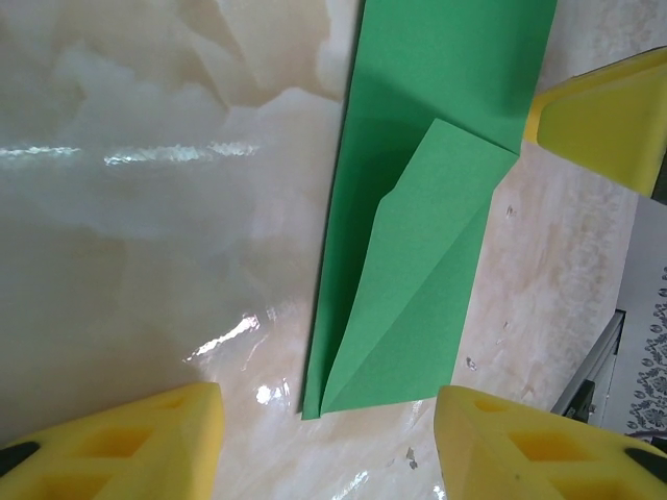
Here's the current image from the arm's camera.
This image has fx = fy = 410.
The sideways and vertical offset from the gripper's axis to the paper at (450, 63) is 4 cm right and 7 cm up.
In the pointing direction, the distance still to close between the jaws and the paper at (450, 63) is 8 cm.
